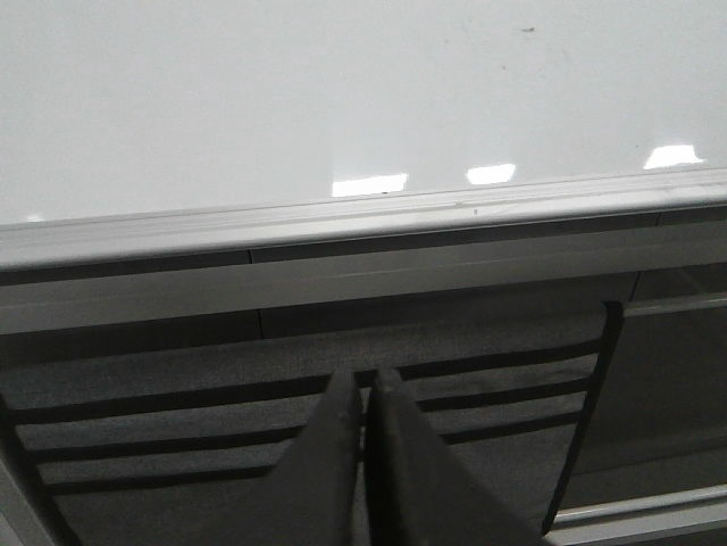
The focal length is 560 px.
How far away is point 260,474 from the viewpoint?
1.370 ft

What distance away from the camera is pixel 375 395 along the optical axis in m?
0.100

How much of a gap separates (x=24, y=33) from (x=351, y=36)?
145mm

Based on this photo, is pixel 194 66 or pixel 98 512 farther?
pixel 98 512

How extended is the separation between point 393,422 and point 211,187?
198 millimetres

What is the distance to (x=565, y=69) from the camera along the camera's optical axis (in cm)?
27.9

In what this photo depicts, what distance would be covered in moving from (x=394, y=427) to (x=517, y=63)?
0.233 metres

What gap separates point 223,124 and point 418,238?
0.357ft

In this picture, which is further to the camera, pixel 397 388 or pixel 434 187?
pixel 434 187

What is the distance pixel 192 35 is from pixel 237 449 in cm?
27.8

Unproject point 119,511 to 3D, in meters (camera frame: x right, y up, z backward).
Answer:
(-0.182, -0.194, -0.422)

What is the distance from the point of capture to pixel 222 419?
380 mm

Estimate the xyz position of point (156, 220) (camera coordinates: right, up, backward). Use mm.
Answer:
(-96, 14, -259)

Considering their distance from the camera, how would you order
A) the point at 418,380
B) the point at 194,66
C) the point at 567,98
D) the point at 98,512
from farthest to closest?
1. the point at 98,512
2. the point at 418,380
3. the point at 567,98
4. the point at 194,66

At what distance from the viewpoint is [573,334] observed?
386 mm

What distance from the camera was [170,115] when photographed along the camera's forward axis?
0.849 ft

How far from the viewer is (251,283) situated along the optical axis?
11.52 inches

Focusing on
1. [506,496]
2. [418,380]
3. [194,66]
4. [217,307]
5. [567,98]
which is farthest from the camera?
[506,496]

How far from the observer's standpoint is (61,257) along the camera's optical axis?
0.827 feet

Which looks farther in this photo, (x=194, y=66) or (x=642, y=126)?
(x=642, y=126)

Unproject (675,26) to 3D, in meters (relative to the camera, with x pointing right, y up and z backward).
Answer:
(0.156, 0.112, -0.284)

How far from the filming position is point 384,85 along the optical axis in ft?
0.883

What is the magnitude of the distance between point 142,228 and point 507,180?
176 mm
